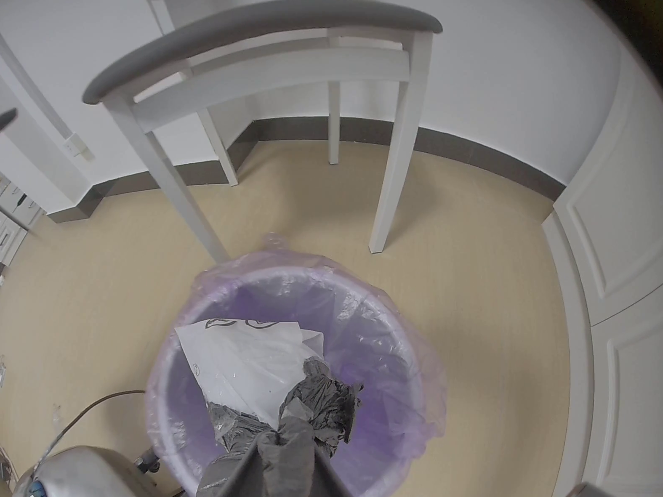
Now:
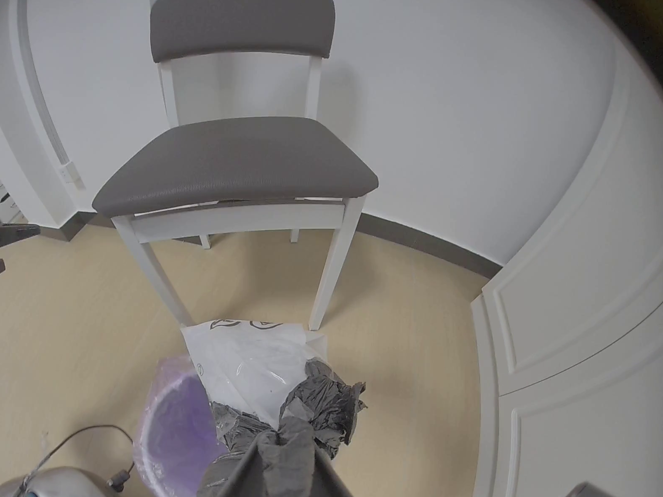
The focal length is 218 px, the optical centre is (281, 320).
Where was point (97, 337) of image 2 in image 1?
[125, 298]
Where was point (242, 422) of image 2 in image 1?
on the gripper
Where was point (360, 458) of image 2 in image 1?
[450, 408]
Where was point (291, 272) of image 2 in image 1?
[337, 193]
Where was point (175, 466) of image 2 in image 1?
[213, 431]
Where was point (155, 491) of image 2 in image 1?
[181, 472]
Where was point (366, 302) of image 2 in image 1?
[432, 219]
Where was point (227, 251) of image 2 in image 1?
[259, 182]
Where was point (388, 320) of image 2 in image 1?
[461, 239]
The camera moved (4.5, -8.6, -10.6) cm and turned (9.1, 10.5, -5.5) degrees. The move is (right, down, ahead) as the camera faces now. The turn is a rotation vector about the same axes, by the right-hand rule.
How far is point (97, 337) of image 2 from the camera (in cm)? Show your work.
Same point in image 1: (125, 298)
Lens distortion: too large to triangulate
Estimated depth ≈ 57.7 cm
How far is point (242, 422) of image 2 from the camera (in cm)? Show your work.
Same point in image 1: it moves with the camera, so can't triangulate
Estimated depth ≈ 9.2 cm
